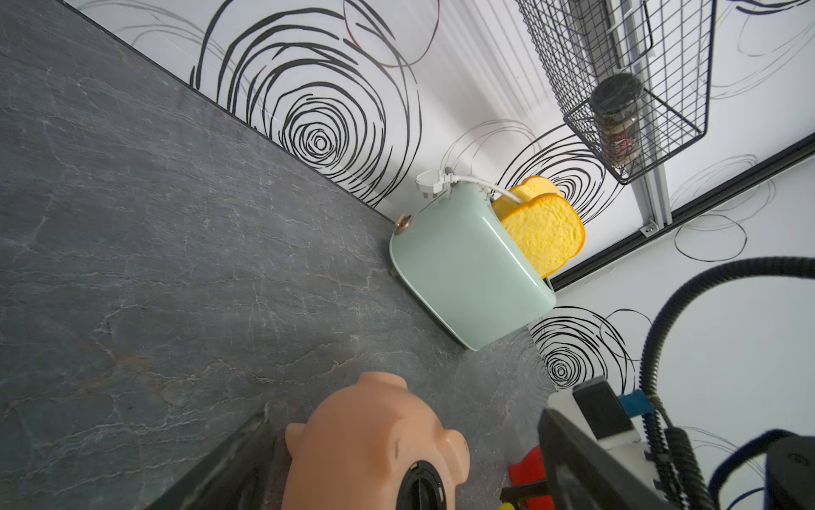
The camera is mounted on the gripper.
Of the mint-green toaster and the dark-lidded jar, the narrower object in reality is the dark-lidded jar.
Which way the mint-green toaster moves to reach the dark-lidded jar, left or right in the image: right.
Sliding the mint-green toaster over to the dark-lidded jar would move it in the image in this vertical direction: up.
